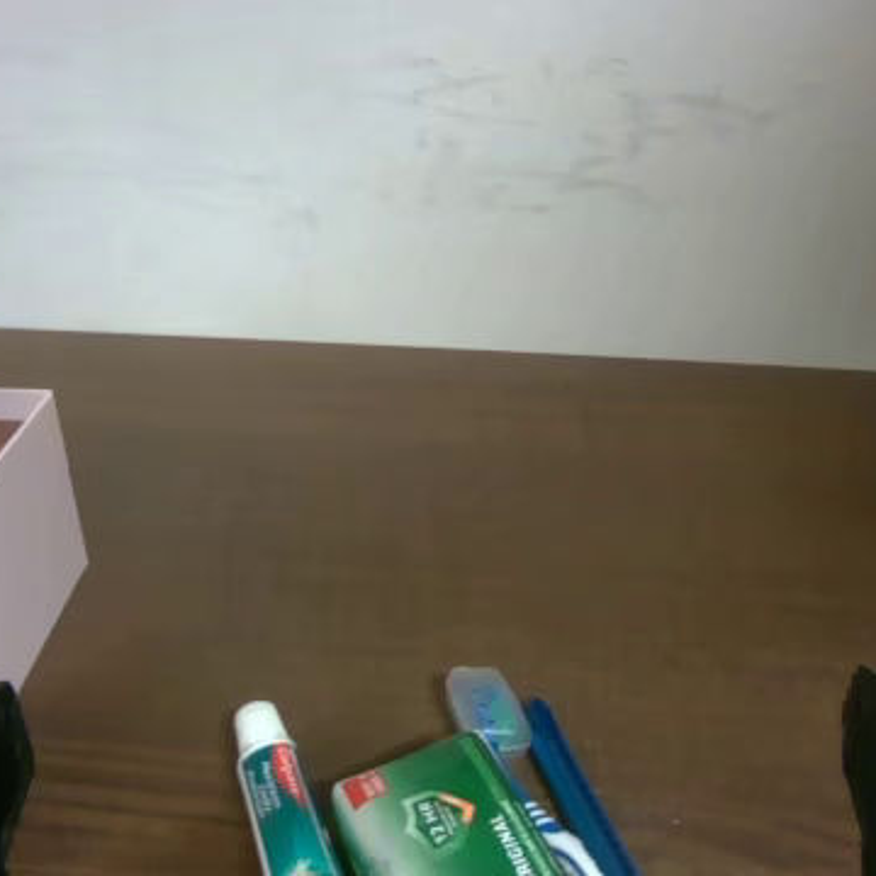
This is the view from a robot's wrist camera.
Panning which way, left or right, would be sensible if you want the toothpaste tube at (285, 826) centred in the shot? Left.
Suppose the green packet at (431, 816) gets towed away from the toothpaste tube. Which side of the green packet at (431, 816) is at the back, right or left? Left.
